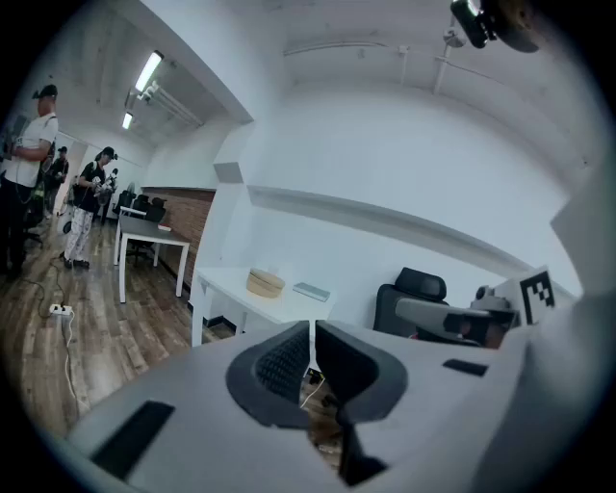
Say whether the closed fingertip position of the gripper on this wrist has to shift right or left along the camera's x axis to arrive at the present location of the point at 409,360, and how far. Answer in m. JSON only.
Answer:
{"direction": "right", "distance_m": 0.039}

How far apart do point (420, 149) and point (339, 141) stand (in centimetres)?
64.8

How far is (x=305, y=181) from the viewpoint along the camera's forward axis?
1.068 m

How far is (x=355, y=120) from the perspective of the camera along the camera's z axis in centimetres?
100.8

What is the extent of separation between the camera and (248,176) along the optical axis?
1.244 metres

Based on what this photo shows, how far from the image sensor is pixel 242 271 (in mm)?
1047

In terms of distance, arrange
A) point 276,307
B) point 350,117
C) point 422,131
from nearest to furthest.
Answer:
point 276,307 → point 422,131 → point 350,117

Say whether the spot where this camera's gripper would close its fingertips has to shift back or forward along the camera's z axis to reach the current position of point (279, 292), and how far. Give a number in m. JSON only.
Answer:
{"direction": "forward", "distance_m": 0.660}

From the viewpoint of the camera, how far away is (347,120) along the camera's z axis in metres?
1.029

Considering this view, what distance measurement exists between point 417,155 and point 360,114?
0.640 metres

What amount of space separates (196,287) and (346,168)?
51.92 inches

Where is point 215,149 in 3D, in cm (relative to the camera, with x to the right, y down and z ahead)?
(-135.0, -137.5, 163.9)

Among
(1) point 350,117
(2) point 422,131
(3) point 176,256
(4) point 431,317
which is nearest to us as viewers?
(4) point 431,317

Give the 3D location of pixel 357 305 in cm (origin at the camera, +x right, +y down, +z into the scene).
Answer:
(35.9, 45.0, 100.9)

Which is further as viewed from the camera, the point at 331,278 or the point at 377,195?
the point at 331,278

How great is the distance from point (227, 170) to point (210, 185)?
0.557m

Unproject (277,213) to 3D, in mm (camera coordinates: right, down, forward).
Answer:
(-290, -296, 1290)

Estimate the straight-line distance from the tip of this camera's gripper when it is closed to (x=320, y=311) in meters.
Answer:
0.728

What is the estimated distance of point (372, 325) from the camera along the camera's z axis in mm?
958

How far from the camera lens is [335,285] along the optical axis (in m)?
1.075

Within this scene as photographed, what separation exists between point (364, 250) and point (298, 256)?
20.42 inches

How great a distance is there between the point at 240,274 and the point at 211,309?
0.698 metres

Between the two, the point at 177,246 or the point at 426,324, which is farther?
the point at 177,246

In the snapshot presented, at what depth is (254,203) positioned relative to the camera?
4.553ft

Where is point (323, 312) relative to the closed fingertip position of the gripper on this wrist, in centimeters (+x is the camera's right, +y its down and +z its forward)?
(7.2, 31.8, 65.0)

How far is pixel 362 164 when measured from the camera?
0.952 meters

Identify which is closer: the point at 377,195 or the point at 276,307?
the point at 276,307
